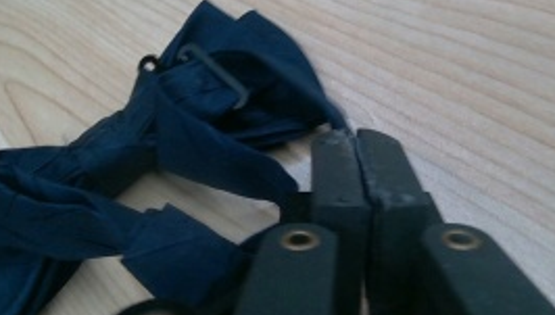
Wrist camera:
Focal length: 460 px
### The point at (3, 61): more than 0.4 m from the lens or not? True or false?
false

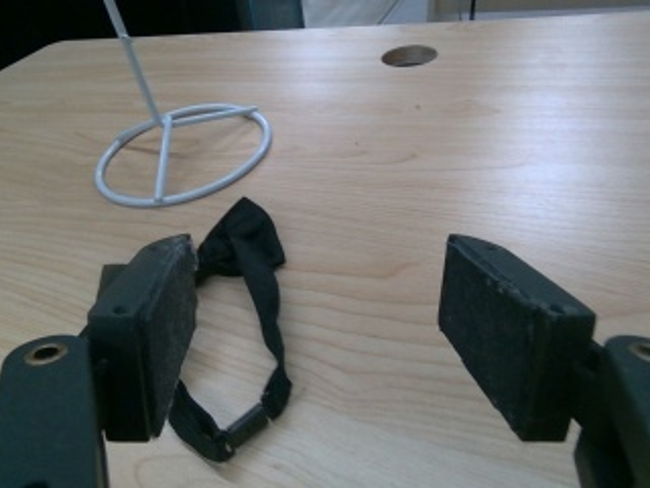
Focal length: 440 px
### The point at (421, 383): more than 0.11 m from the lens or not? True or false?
true

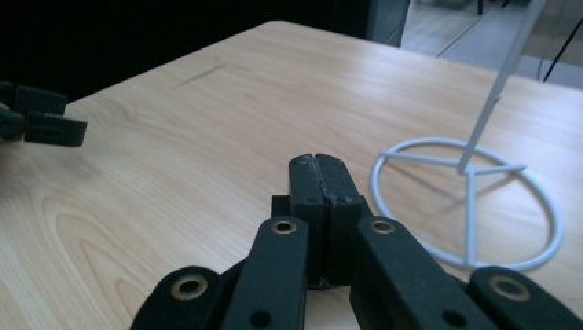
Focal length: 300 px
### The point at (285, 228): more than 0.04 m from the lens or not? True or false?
true

